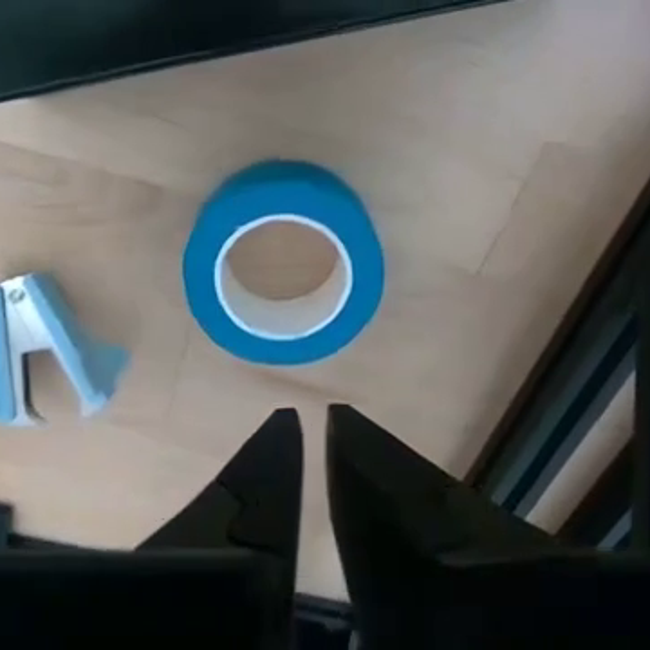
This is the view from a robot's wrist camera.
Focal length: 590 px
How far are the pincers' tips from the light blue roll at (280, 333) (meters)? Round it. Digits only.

0.08

